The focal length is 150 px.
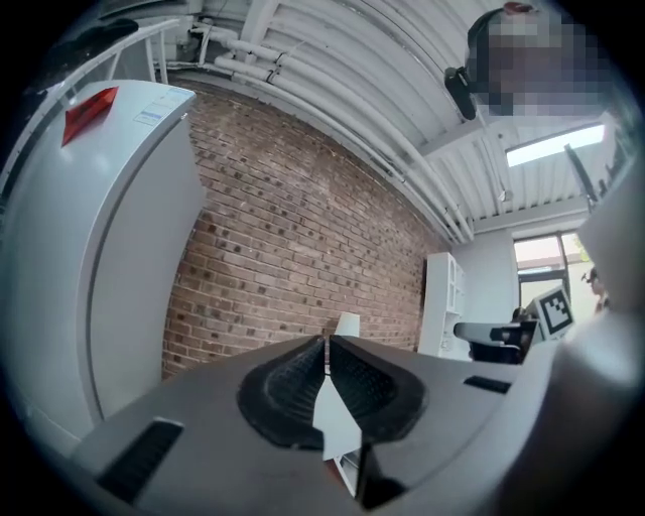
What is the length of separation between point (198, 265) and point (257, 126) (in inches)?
41.20

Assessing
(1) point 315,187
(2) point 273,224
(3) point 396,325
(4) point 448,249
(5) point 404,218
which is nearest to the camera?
(2) point 273,224

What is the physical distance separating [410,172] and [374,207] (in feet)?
1.873

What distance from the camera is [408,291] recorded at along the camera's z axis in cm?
144.7

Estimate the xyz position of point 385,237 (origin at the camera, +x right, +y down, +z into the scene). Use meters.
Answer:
(0.574, -0.197, 1.349)

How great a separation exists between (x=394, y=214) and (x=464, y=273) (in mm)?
1573

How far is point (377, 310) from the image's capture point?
1.189 m

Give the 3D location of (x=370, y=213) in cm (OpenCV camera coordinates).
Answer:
(41.3, -40.5, 128.9)

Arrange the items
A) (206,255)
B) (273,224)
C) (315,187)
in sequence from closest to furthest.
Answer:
(206,255)
(273,224)
(315,187)

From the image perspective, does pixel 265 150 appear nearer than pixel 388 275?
Yes

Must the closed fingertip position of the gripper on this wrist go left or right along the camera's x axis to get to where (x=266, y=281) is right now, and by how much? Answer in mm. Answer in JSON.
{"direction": "left", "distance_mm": 325}

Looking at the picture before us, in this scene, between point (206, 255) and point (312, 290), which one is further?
point (312, 290)

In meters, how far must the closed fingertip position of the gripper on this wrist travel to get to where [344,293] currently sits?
0.962

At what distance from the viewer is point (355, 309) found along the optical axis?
1075 millimetres

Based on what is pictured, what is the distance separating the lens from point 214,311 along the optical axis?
643 mm

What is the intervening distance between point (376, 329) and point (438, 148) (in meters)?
1.834

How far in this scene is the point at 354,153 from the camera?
1.317 metres

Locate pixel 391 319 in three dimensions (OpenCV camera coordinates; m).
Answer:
(0.618, 0.566, 1.266)

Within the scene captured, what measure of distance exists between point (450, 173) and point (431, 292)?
153.6 centimetres

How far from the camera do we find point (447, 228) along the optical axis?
201.0cm

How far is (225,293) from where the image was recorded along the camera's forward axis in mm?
684

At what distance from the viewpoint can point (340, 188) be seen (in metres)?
1.150

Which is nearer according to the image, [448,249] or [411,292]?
[411,292]

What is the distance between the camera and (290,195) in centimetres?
93.2

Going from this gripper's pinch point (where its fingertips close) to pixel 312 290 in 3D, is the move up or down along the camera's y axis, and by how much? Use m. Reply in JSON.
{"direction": "down", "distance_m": 0.149}

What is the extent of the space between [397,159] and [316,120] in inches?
32.70

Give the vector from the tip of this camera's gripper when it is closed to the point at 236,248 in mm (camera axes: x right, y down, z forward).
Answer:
(-474, -107, 629)
